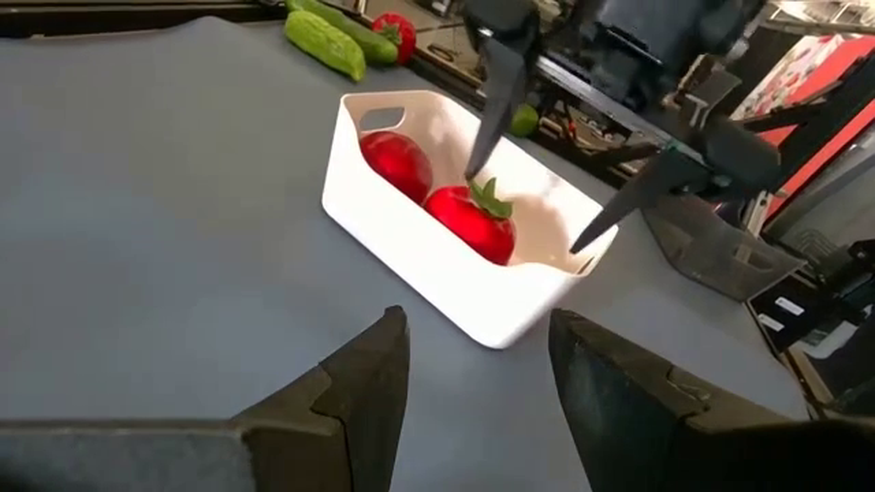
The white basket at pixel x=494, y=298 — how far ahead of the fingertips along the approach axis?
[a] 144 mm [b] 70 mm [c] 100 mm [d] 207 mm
a
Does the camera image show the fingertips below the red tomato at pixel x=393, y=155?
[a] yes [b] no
a
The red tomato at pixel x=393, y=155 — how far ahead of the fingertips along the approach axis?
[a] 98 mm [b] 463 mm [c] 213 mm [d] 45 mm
c
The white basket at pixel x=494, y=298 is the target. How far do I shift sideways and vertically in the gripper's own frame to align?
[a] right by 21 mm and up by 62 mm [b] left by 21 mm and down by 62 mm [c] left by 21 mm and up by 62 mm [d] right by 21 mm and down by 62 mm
d
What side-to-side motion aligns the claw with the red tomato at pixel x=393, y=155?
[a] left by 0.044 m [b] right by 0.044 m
a
